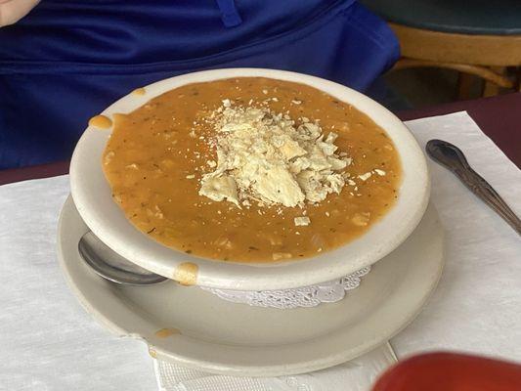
Input: depth from camera for the white ceramic soup bowl at column 249, row 274
Output: Around 0.432m.
Input: So how long's the white ceramic soup bowl at column 249, row 274?
Output: I make the white ceramic soup bowl at column 249, row 274 about 0.160m.
Input: How far from the paper doily at column 296, row 293 is the white ceramic soup bowl at column 249, row 274?
Output: It's about 0.042m.
